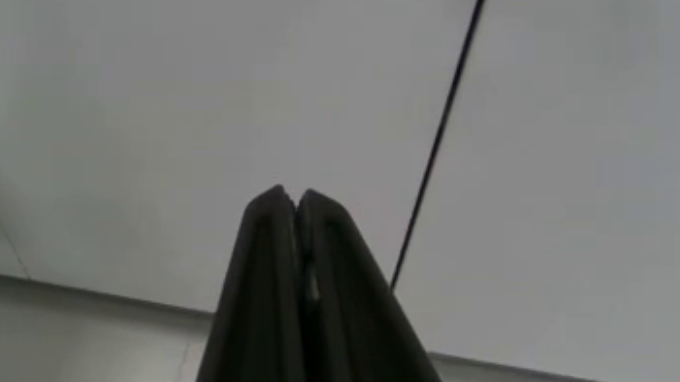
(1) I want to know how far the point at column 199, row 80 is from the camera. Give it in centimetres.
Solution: 40.7 cm
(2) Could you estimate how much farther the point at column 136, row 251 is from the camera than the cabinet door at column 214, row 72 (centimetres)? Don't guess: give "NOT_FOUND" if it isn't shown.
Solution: 16.4 cm
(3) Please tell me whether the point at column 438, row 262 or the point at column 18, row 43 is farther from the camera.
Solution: The point at column 438, row 262
